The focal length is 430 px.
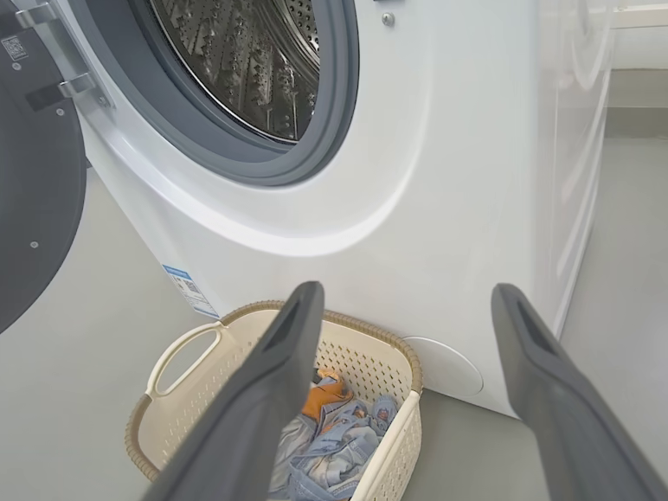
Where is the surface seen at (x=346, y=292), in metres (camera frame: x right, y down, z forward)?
(0.013, 0.047, 0.476)

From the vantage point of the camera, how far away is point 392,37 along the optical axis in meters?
0.29

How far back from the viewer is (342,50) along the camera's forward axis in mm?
312

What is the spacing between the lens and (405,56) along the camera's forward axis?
288mm

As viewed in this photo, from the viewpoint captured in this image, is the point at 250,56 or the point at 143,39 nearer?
the point at 143,39

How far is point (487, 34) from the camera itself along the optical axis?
23.2 cm

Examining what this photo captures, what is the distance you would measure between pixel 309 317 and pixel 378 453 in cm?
29.2

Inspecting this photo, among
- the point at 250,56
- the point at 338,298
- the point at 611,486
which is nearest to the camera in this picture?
the point at 611,486

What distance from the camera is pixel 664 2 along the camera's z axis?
2.782 ft

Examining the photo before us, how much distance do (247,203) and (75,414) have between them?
48.3 cm

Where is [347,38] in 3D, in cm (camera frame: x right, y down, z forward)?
(0.9, -15.1, 30.6)

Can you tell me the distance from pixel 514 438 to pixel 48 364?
0.82 m

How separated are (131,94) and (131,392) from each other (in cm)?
46.1

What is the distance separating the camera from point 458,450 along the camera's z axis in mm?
477

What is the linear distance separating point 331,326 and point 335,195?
17.6 centimetres

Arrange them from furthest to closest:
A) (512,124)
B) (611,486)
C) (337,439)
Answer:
(337,439) > (512,124) > (611,486)

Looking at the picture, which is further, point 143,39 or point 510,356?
point 143,39

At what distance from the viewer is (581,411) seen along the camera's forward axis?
0.214ft

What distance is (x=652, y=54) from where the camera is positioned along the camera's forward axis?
0.94 m

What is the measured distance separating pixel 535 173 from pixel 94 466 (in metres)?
0.68

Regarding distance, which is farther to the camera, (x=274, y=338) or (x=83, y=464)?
(x=83, y=464)

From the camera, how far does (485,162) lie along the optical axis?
0.28m

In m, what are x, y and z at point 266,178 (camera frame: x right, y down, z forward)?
(-0.070, -0.074, 0.458)
